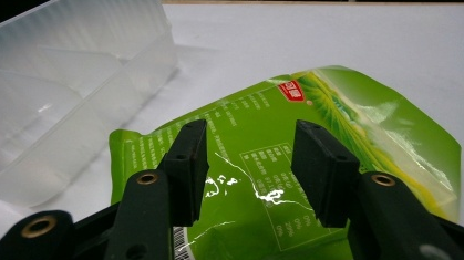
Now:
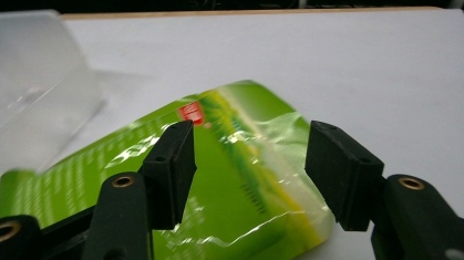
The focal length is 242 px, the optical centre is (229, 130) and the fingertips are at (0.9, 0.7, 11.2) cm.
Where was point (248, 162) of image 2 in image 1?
[357, 140]
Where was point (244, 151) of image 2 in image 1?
[351, 129]
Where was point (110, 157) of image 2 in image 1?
[220, 123]
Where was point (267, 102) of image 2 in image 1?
[366, 87]
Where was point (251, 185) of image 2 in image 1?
[366, 162]
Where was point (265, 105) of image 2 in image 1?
[364, 90]
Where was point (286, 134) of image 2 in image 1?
[393, 118]
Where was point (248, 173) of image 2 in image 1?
[359, 150]
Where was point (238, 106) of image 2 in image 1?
[337, 88]
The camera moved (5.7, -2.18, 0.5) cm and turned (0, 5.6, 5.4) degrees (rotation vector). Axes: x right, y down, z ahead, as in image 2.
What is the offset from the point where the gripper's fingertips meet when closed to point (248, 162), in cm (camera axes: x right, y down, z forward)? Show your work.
In image 1: (357, 140)
Lens distortion: small
With the camera's turn undone = (357, 140) rotated by (0, -5.6, -5.4) degrees = (329, 129)
Disparity in x = 329 - 248 = 81 px
Pixels from centre = 329 - 229 = 100 px
Depth = (focal length * move right - pixels from centre * move ahead) / disparity = (242 * 5.7 - 100 * 0.5) / 81 = (1379.4 - 50) / 81 = 1329.4 / 81 = 16.4 cm
Right of the camera = (x - centre x) * depth / focal length = (248 - 229) * 16.4 / 242 = 1.3 cm
Down from the camera = (y - centre y) * depth / focal length = (162 - 130) * 16.4 / 242 = 2.2 cm
Offset = (right, down, depth) - fingertips = (1.3, 2.2, 16.4) - (0.9, 0.7, 11.2) = (0.4, 1.5, 5.2) cm
Between the fingers? no
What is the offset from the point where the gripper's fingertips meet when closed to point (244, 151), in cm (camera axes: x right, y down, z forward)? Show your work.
In image 1: (351, 129)
Lens distortion: small
With the camera's turn undone = (351, 129) rotated by (0, -5.6, -5.4) degrees = (322, 119)
Disparity in x = 322 - 244 = 78 px
Pixels from centre = 322 - 229 = 93 px
Depth = (focal length * move right - pixels from centre * move ahead) / disparity = (242 * 5.7 - 93 * 0.5) / 78 = (1379.4 - 46.5) / 78 = 1332.9 / 78 = 17.1 cm
Right of the camera = (x - centre x) * depth / focal length = (244 - 229) * 17.1 / 242 = 1.1 cm
Down from the camera = (y - centre y) * depth / focal length = (151 - 130) * 17.1 / 242 = 1.5 cm
Offset = (right, down, depth) - fingertips = (1.1, 1.5, 17.1) - (0.9, 0.7, 11.2) = (0.2, 0.8, 5.9) cm
Between the fingers? no
